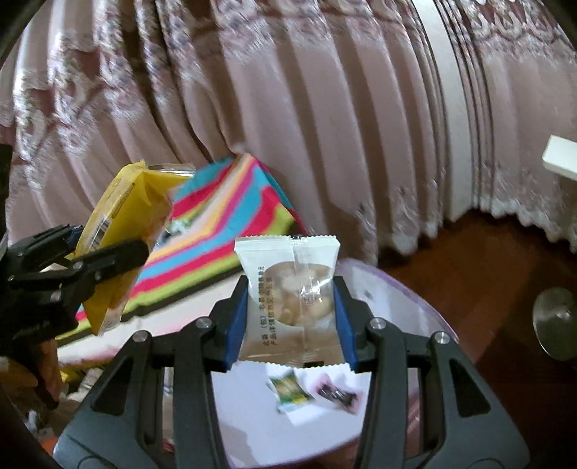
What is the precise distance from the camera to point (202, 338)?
0.066 meters

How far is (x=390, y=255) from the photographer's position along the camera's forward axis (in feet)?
3.721

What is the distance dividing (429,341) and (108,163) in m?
0.970

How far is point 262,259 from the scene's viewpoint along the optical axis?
0.110 metres

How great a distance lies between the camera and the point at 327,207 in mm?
871

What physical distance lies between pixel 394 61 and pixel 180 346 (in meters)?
1.036

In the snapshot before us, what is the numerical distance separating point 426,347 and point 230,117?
783 millimetres

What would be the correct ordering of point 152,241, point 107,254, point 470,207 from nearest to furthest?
point 107,254 → point 152,241 → point 470,207

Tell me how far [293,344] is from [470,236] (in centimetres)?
148.3

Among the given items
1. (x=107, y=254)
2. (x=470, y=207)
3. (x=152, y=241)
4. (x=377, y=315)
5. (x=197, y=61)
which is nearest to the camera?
(x=107, y=254)

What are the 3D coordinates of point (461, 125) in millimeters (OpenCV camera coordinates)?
(991, -585, 909)

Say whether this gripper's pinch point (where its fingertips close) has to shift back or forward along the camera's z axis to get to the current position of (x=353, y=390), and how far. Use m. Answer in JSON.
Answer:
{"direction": "forward", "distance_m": 0.137}

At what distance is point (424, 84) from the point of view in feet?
2.419

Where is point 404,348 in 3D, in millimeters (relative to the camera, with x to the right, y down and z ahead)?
(37, 41, 58)

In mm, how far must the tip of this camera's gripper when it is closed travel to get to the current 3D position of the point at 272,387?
296

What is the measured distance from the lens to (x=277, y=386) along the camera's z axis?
301 millimetres

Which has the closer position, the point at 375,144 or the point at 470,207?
the point at 375,144

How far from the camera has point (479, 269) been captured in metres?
0.856

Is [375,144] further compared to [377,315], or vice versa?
[375,144]

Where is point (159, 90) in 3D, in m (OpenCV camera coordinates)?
(-0.457, -0.467, 0.561)

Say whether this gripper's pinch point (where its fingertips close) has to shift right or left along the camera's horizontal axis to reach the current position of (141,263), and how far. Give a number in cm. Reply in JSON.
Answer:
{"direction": "left", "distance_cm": 9.0}

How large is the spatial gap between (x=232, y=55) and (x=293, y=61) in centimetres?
21.1

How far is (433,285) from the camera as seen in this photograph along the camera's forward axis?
91.6 centimetres

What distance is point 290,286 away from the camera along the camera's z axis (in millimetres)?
102

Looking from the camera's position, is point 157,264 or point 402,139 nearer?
point 157,264

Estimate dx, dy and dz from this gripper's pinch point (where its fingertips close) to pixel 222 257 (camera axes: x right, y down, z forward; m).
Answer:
(-0.152, 0.033, 0.334)

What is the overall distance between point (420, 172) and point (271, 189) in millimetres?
784
